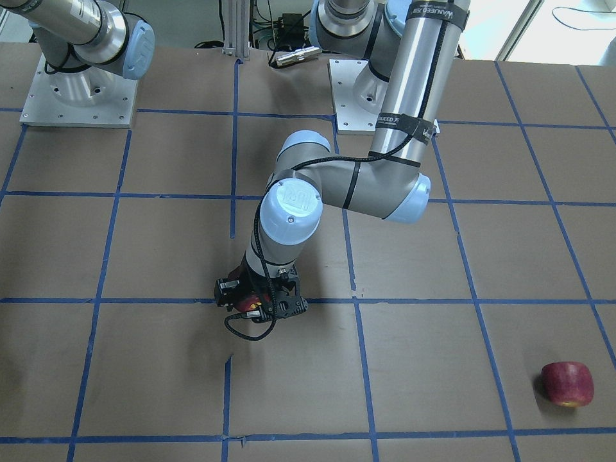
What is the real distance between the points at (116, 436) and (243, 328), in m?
0.273
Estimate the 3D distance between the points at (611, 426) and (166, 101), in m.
1.120
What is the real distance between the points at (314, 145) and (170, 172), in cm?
45.0
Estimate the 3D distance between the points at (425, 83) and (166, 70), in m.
0.767
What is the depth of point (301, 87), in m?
1.142
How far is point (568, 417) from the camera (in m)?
0.771
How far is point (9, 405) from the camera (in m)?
0.743
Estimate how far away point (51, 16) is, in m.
0.697
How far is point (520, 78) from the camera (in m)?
1.214
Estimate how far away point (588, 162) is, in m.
1.067
